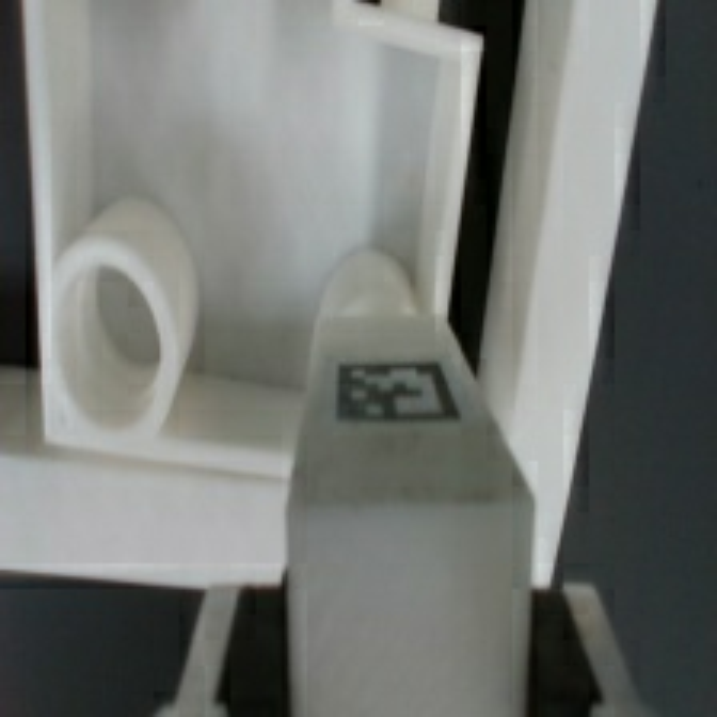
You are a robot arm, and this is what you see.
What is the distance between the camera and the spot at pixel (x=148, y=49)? 136mm
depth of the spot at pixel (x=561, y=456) 143mm
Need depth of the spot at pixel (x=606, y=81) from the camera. 122mm
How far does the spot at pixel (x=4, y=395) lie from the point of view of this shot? 141mm
